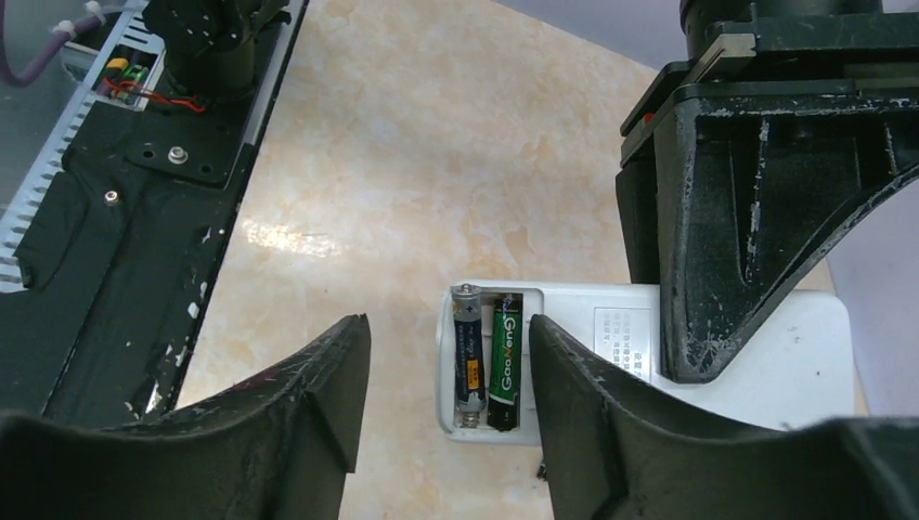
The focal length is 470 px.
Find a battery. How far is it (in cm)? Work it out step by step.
Pixel: (508, 306)
Edges: (502, 430), (511, 295)
Apparent size = sqrt((511 - 502)^2 + (430 - 295)^2) = 135 px
Physical size: about 4.3 cm
Distance = focal length * physical size / apparent size = 470 * 4.3 / 135 = 15.0 cm
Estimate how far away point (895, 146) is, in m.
0.132
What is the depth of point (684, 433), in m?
0.064
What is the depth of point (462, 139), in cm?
47.2
